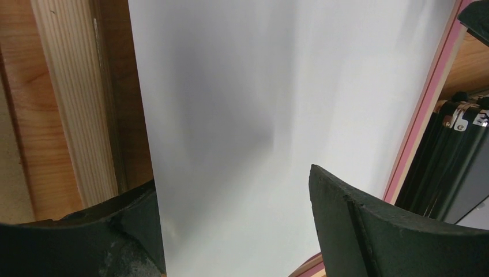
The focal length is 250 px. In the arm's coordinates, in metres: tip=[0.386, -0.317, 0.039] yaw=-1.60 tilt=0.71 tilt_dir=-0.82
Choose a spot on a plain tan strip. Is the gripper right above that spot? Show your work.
Plain tan strip: at (63, 17)
Where the gripper would land: (232, 157)
Gap right in the picture ≈ -0.072 m
Gap up in the picture ≈ 0.080 m
Picture right, in the arm's axes = (cos(yaw), sin(yaw)) = (cos(-1.60), sin(-1.60)) = (-0.029, -1.000)
Picture up, in the arm's axes = (-sin(yaw), cos(yaw)) = (1.000, -0.029)
Move = gap right × picture right + gap up × picture up = -0.072 × (-0.029, -1.000) + 0.080 × (1.000, -0.029) = (0.082, 0.070) m
Goal = tip + move = (0.386, -0.317) + (0.082, 0.070) = (0.468, -0.247) m
Distance to move = √(0.082² + 0.070²) = 0.108 m
Lined up (within 0.02 m)? 0.108 ≥ 0.02, so no
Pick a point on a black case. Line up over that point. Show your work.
Black case: at (445, 187)
Where the gripper would land: (232, 157)
Gap right in the picture ≈ 0.287 m
Gap up in the picture ≈ -0.101 m
Picture right, in the arm's axes = (cos(yaw), sin(yaw)) = (cos(-1.60), sin(-1.60)) = (-0.029, -1.000)
Picture up, in the arm's axes = (-sin(yaw), cos(yaw)) = (1.000, -0.029)
Move = gap right × picture right + gap up × picture up = 0.287 × (-0.029, -1.000) + (-0.101) × (1.000, -0.029) = (-0.109, -0.284) m
Goal = tip + move = (0.386, -0.317) + (-0.109, -0.284) = (0.277, -0.601) m
Distance to move = √((-0.109)² + (-0.284)²) = 0.304 m
Already lined up (within 0.02 m)? 0.304 ≥ 0.02, so no
